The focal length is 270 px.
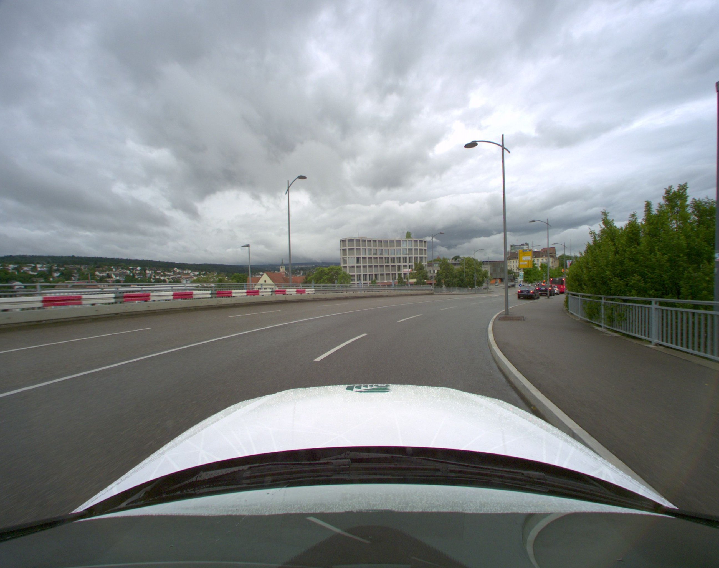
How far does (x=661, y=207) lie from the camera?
7040 millimetres

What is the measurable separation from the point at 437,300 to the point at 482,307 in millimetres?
5215

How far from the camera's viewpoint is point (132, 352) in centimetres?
564

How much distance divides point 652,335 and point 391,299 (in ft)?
62.1

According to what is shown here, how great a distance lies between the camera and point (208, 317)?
11.1m

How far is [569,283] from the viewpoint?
508 inches

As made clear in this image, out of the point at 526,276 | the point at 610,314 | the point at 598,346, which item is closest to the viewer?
the point at 598,346

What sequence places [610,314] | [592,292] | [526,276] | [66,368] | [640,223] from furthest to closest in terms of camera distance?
[526,276] → [592,292] → [610,314] → [640,223] → [66,368]

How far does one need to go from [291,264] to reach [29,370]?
1557 centimetres

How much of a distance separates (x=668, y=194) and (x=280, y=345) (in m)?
11.2

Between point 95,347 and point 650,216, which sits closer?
point 95,347

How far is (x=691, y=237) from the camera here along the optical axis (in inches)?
248

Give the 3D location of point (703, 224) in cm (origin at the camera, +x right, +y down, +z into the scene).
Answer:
(823, -138, 653)

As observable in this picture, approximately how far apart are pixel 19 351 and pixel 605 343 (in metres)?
12.4

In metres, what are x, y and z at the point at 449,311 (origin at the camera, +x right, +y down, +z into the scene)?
(4.73, 1.60, 14.96)

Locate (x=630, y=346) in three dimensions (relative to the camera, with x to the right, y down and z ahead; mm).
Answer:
(5464, 1294, 5524)

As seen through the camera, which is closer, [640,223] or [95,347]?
[95,347]

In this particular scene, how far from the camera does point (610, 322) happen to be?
24.3ft

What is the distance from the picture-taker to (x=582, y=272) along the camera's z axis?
8462mm

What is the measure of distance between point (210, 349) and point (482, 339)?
276 inches

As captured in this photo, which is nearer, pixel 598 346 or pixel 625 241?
pixel 598 346

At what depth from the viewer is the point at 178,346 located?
6126mm

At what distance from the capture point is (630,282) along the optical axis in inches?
260
